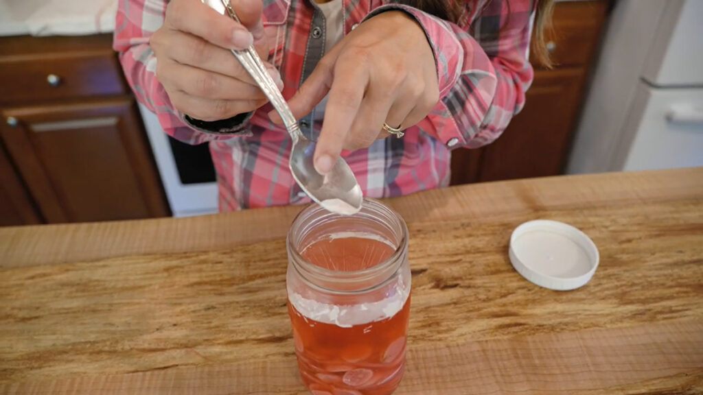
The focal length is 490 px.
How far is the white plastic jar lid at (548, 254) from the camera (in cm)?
59.6
